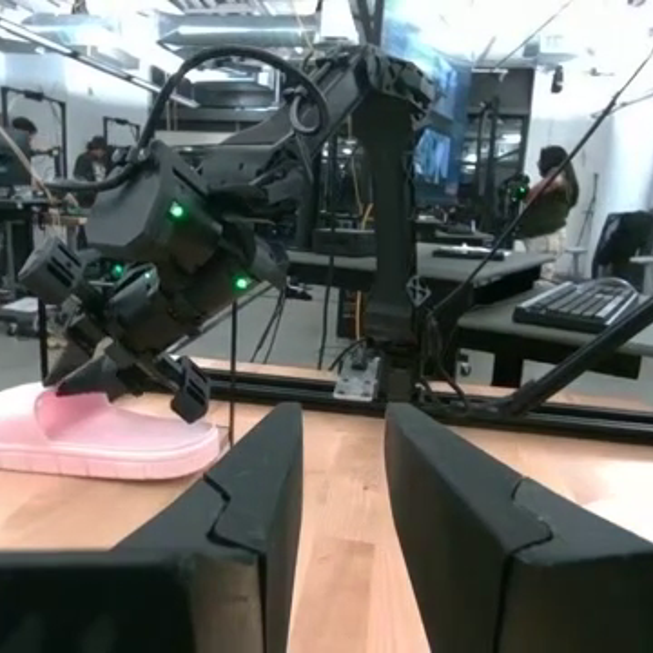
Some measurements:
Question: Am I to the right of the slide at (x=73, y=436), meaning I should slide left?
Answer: Yes.

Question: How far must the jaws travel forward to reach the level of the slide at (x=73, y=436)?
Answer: About 33 cm.

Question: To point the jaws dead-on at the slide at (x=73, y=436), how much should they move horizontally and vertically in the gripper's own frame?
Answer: 20 cm to the left, 19 cm down.

